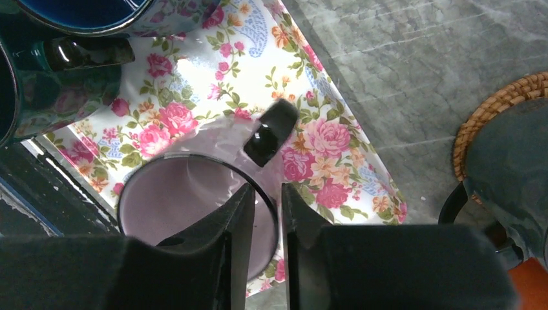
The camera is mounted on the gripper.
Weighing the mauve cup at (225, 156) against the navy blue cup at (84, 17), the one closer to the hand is the mauve cup.
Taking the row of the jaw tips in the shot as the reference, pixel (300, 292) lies below it.
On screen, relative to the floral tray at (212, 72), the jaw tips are lower.
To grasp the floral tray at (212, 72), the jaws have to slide left.
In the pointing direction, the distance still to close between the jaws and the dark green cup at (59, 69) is 42mm.
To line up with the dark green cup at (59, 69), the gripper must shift left.
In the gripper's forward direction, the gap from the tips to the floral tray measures 96mm.
